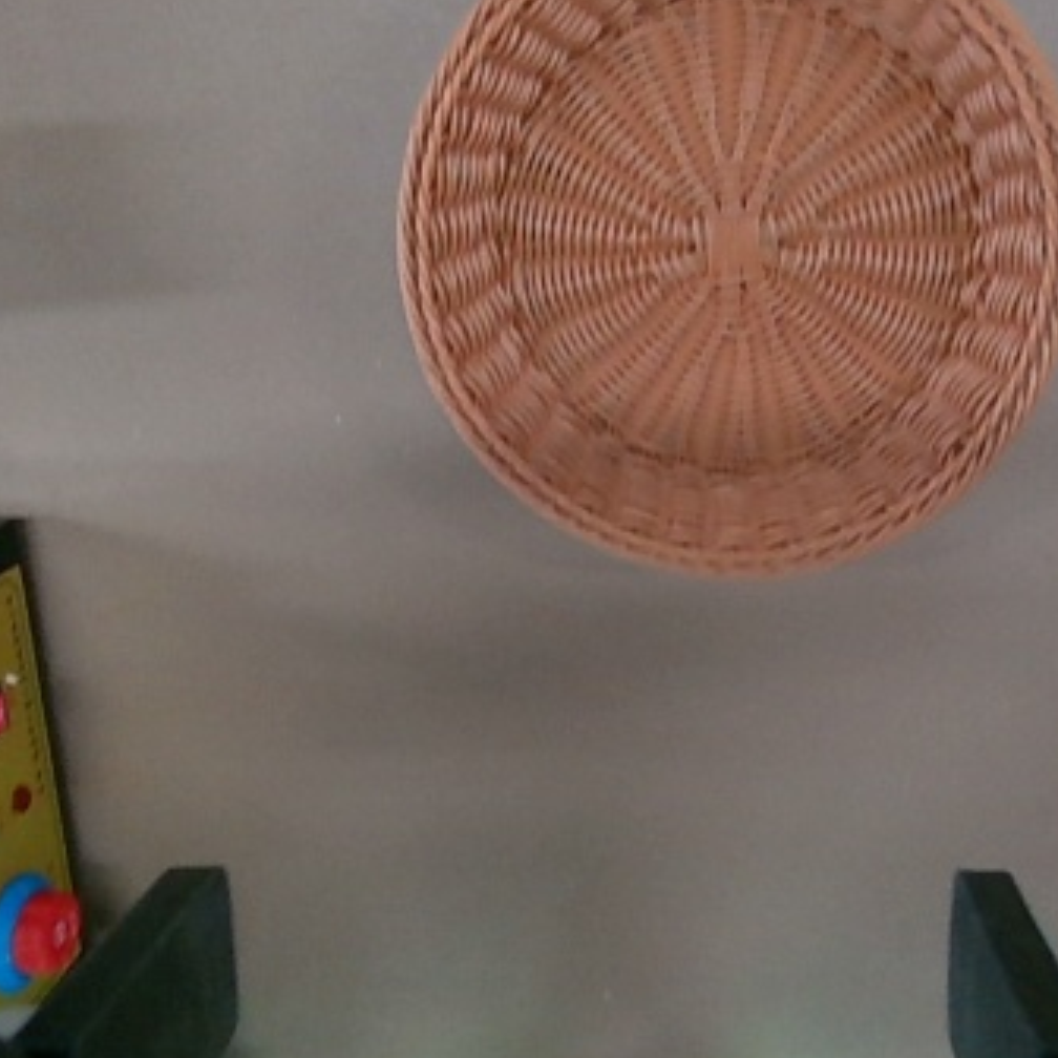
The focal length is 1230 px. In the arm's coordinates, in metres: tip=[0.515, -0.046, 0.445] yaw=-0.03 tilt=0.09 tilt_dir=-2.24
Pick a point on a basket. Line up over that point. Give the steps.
Basket: at (741, 225)
Going straight down, the gripper lands at: (711, 390)
Gap right in the picture ≈ 0.015 m
Gap up in the picture ≈ 0.076 m
Picture right, in the arm's axes = (cos(yaw), sin(yaw)) = (cos(-0.03), sin(-0.03)) = (1.000, -0.030)
Picture up, in the arm's axes = (-sin(yaw), cos(yaw)) = (0.030, 1.000)
Move = gap right × picture right + gap up × picture up = 0.015 × (1.000, -0.030) + 0.076 × (0.030, 1.000) = (0.017, 0.076) m
New position = tip + move = (0.515, -0.046) + (0.017, 0.076) = (0.532, 0.030) m
Distance to move = √(0.017² + 0.076²) = 0.078 m
Lined up before moving (within 0.02 m)? 0.078 ≥ 0.02, so no
